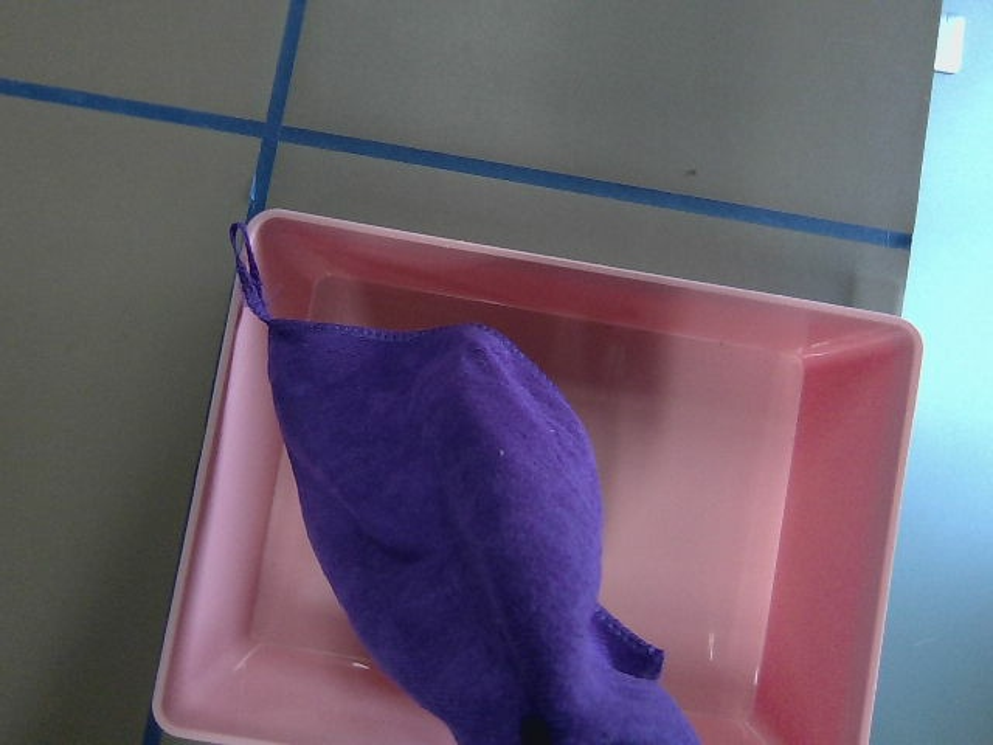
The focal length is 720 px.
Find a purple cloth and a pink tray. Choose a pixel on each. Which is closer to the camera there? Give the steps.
Purple cloth: at (442, 461), depth: about 26.7 cm
Pink tray: at (747, 415), depth: about 43.9 cm
Comparison: 26.7 < 43.9
Closer: purple cloth
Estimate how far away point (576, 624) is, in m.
0.25
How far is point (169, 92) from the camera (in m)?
0.45
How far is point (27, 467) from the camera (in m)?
0.43
